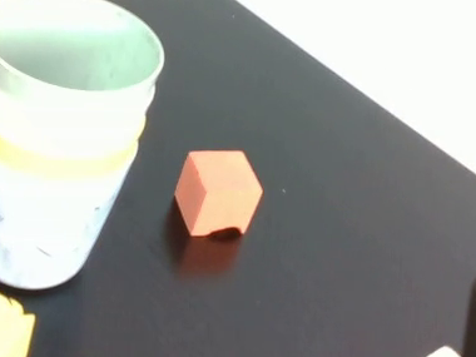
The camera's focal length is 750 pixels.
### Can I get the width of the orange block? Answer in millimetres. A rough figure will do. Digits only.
54

